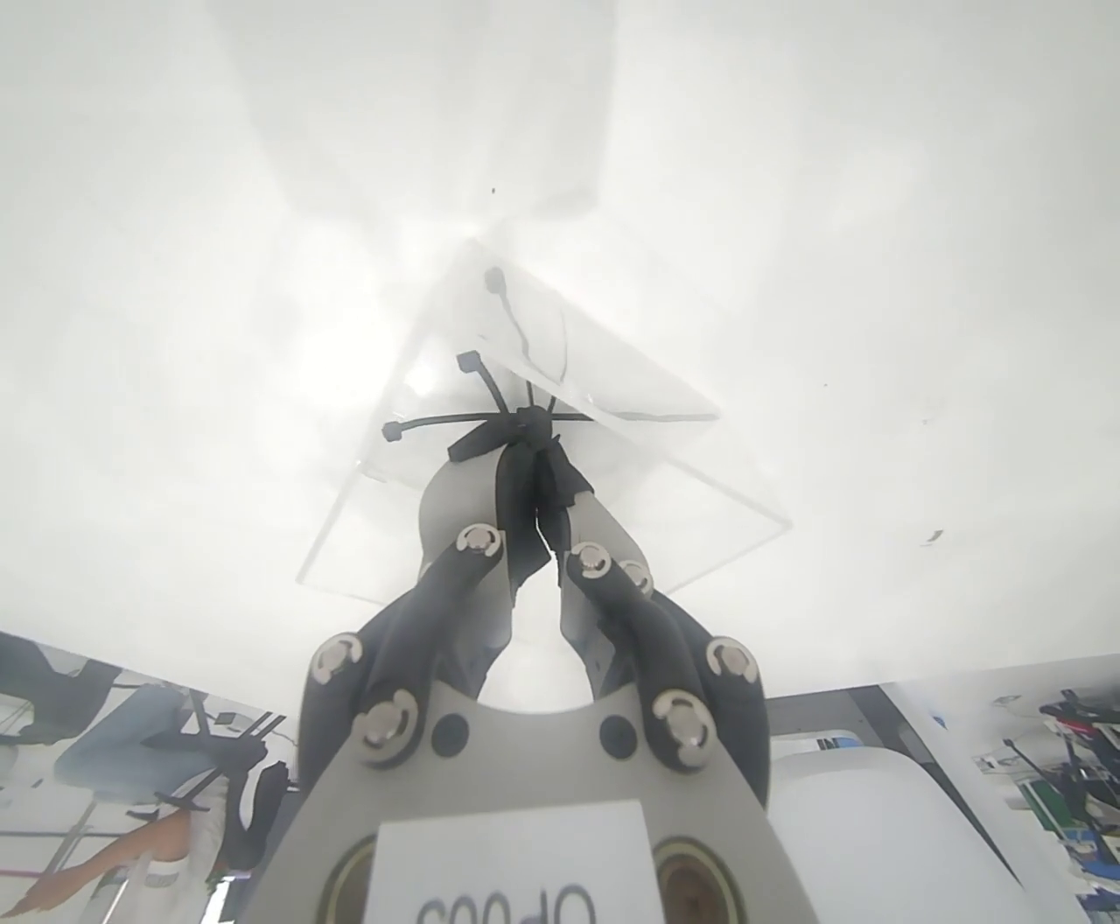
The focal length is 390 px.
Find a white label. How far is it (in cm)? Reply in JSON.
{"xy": [573, 864], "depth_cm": 4.7}
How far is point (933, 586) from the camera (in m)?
0.196
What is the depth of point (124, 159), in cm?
8.2
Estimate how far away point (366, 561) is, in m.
0.184
